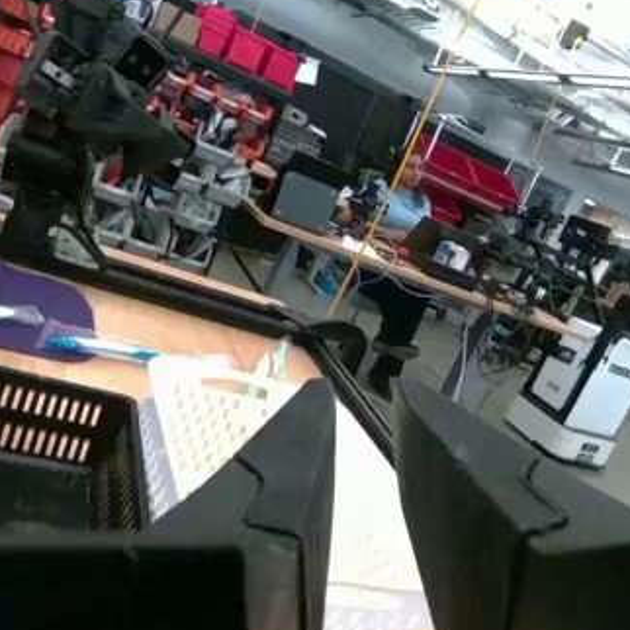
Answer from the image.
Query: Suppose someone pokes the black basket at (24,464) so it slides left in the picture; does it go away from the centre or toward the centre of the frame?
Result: Away from the centre.
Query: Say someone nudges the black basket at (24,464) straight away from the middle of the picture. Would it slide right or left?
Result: Left.
